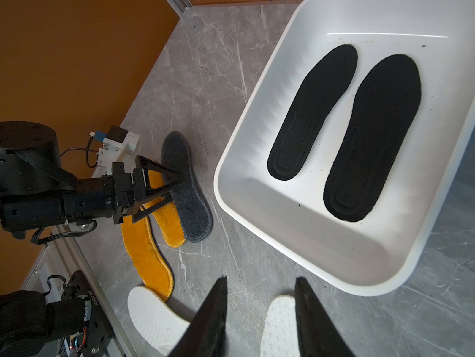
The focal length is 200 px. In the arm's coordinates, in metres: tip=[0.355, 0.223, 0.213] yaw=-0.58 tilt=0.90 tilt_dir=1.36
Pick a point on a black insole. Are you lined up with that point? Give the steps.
Black insole: at (327, 81)
Spot straight below the gripper: (313, 272)
Error right in the image ≈ 0.033 m
Error up in the image ≈ 0.263 m
Image right, in the arm's axes = (cos(yaw), sin(yaw)) = (cos(-0.58), sin(-0.58)) = (0.836, -0.548)
Image up, in the arm's axes = (-sin(yaw), cos(yaw)) = (0.548, 0.836)
Move = error right · image right + error up · image up = 0.033 · (0.836, -0.548) + 0.263 · (0.548, 0.836) = (0.172, 0.202) m
Target = tip + move = (0.355, 0.223) + (0.172, 0.202) = (0.527, 0.425) m
Distance to move = √(0.172² + 0.202²) = 0.265 m
Lined up (within 0.02 m)? 0.265 ≥ 0.02, so no
